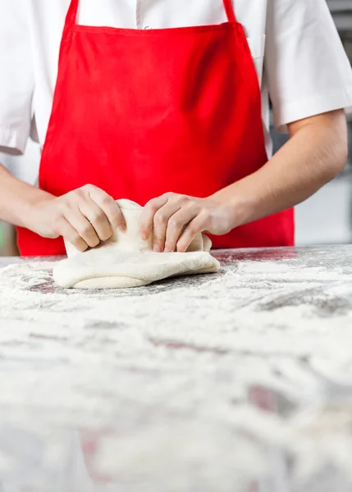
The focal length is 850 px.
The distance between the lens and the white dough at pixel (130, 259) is 1.29 metres.
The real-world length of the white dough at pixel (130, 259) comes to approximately 0.24 metres.
